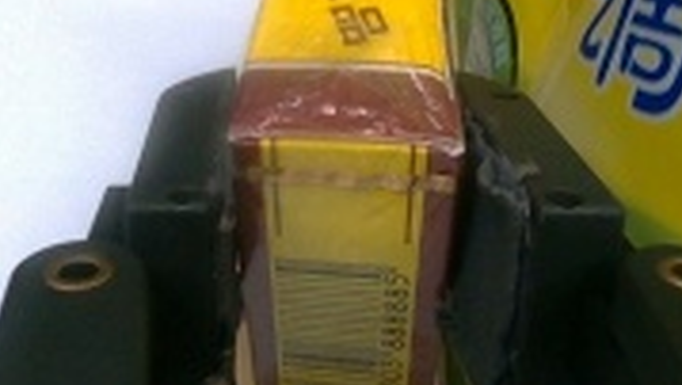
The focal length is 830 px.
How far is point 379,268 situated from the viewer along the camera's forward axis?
89mm

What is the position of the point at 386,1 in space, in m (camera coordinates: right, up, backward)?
(0.005, 0.022, -0.094)

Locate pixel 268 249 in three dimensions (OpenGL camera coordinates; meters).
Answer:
(-0.008, -0.006, -0.087)

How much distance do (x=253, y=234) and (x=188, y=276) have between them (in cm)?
1.2

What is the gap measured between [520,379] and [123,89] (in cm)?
22.9

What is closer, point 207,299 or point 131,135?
point 207,299

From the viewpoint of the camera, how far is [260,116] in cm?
8.2

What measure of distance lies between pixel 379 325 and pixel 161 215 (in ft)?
0.102

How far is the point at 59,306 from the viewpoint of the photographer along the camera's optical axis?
65 millimetres

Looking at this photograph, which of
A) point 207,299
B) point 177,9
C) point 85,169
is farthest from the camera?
point 177,9

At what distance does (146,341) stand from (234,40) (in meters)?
0.252

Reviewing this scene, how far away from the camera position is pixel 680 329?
0.067m

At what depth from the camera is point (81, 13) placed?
0.316 meters

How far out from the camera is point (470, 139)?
0.091 meters

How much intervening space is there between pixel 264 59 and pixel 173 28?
0.234 m

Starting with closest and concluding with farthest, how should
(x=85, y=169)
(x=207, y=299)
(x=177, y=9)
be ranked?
1. (x=207, y=299)
2. (x=85, y=169)
3. (x=177, y=9)

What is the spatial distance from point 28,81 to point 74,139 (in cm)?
3.9

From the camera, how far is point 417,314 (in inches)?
3.66

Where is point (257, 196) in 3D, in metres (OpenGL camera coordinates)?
(-0.009, 0.000, -0.083)

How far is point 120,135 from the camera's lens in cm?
26.9

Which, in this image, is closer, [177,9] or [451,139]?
[451,139]

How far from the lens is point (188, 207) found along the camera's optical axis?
0.241 ft
